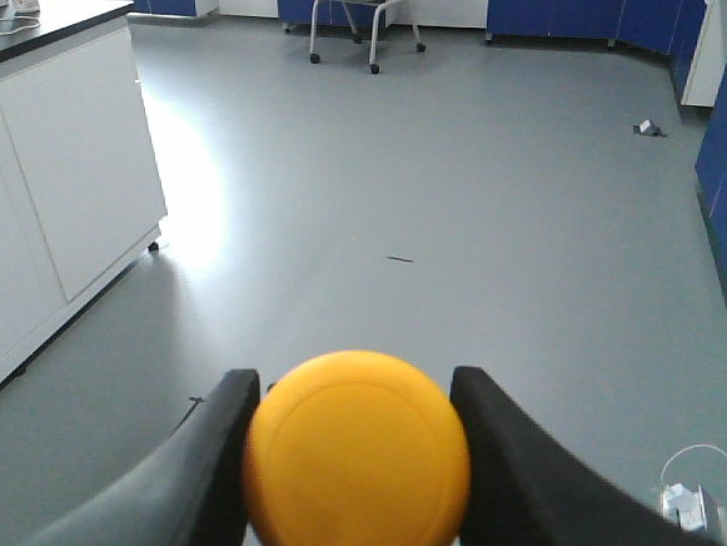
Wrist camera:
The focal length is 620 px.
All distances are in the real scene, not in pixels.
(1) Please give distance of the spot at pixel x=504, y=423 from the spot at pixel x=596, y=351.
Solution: Approx. 1.64 metres
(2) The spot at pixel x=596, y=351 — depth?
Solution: Approx. 1.61 metres
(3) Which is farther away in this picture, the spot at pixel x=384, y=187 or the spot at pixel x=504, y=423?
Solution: The spot at pixel x=384, y=187
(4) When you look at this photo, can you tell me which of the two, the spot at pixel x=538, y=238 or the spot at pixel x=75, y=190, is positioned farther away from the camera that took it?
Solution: The spot at pixel x=538, y=238
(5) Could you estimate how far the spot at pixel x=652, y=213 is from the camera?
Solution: Approx. 2.20 metres
